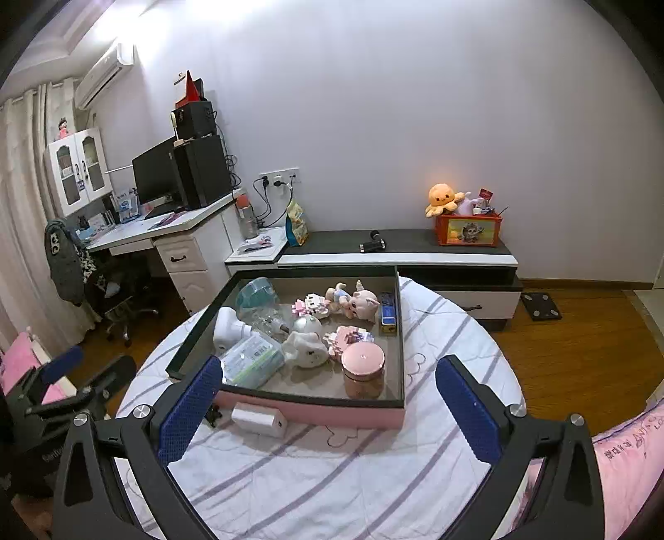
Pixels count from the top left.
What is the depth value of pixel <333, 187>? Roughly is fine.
Somewhere near 134 centimeters.

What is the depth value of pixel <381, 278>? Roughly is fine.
Depth: 40 centimeters.

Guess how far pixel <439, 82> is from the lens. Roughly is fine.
Close to 88 centimeters.

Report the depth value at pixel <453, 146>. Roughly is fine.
Approximately 106 centimeters.

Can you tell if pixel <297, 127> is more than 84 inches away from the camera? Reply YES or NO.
NO

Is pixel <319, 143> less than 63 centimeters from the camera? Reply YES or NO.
NO

